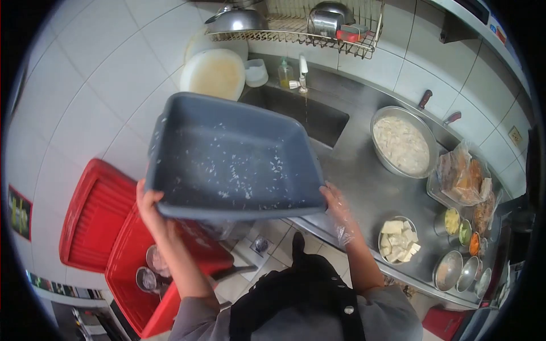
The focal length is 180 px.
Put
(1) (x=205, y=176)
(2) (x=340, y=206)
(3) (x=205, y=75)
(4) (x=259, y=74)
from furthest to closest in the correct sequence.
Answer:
(4) (x=259, y=74)
(3) (x=205, y=75)
(1) (x=205, y=176)
(2) (x=340, y=206)

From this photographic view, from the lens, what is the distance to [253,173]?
1.976ft

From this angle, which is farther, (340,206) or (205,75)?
(205,75)

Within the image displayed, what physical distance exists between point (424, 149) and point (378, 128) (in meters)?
0.263

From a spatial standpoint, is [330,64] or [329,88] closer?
[330,64]

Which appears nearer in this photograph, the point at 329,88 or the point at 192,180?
the point at 192,180

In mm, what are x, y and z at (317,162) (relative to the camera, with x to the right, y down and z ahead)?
(147, -17, 573)

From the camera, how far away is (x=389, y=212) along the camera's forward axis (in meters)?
0.595

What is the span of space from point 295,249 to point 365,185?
84.8 centimetres

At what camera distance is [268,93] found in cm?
113.1

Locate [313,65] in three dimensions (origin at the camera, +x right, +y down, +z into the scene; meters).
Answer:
(0.218, -0.560, 0.822)

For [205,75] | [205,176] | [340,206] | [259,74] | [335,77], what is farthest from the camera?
[259,74]

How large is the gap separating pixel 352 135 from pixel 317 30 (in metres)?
0.505

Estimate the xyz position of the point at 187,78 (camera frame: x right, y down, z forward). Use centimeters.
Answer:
(-39.4, -41.4, 65.9)

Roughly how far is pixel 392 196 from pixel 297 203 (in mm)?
429

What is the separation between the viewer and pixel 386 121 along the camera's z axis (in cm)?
65.4

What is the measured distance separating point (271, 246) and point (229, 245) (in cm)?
35.9

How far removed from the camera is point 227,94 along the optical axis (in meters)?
0.816

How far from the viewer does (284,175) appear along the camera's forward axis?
0.667 metres

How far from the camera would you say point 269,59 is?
88.5 cm

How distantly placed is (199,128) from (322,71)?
27.55 inches

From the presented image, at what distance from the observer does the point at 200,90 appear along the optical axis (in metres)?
0.695

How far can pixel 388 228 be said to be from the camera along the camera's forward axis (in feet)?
1.566
